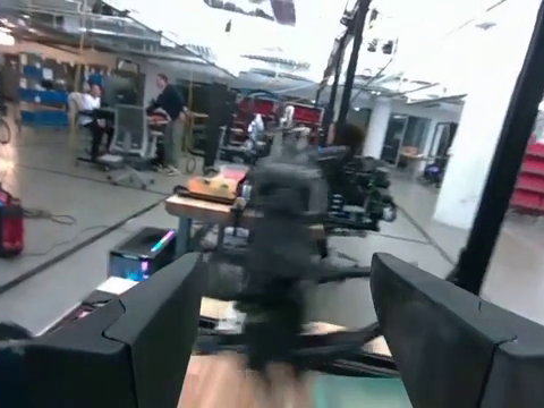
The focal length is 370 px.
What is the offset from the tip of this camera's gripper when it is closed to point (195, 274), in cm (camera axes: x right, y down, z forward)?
(-2.5, -0.2, -1.8)

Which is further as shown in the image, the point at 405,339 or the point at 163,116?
the point at 163,116

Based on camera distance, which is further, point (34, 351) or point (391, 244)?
point (391, 244)

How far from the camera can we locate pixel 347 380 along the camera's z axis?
672mm

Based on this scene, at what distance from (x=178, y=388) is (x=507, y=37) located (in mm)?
5692

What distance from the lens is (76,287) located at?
7.942ft

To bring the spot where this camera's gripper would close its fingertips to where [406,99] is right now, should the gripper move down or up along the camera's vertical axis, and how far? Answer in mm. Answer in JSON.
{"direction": "up", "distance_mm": 1438}

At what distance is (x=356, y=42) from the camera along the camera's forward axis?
1667 mm

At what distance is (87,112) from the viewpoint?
518.5 cm

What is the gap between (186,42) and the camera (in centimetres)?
514.9

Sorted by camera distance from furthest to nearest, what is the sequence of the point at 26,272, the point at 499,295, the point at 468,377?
1. the point at 499,295
2. the point at 26,272
3. the point at 468,377

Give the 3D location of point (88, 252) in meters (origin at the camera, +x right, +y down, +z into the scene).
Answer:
(-1.508, 0.396, 2.949)

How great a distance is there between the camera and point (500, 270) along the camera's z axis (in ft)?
13.018

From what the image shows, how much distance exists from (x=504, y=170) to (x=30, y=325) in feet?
7.585

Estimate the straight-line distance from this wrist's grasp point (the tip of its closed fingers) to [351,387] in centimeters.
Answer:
64.9

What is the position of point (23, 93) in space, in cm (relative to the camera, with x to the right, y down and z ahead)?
(-357.1, -158.7, 509.1)

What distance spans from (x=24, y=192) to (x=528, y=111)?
4.681 metres

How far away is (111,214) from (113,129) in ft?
5.725

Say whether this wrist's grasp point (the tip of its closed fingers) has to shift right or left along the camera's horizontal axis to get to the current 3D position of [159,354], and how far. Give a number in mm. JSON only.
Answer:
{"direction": "left", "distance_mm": 27}

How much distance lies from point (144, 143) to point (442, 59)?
4097mm

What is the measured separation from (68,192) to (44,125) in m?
1.744

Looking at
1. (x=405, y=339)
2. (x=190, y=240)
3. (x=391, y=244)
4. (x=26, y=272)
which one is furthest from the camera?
(x=391, y=244)

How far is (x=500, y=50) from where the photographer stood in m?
4.593

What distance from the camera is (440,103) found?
16.489 ft

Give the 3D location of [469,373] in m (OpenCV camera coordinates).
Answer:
(0.035, 0.030, 0.066)

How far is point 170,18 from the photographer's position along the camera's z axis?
508.9 centimetres

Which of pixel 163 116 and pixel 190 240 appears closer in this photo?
pixel 190 240
